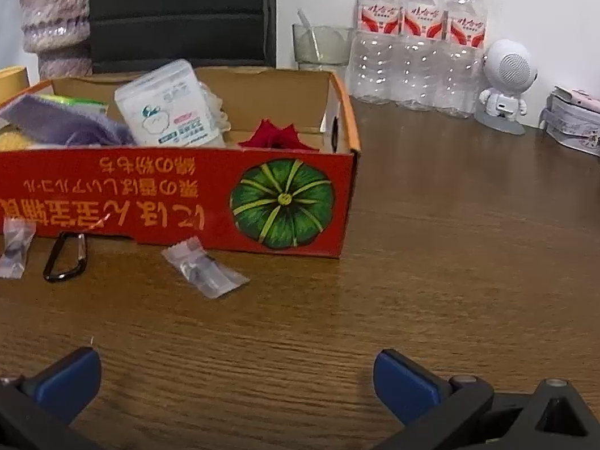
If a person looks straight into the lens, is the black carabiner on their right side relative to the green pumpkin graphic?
yes
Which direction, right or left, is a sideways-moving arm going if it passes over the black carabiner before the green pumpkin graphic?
right
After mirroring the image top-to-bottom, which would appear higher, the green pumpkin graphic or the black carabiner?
the black carabiner
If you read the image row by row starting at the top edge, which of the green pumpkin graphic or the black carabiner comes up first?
the green pumpkin graphic
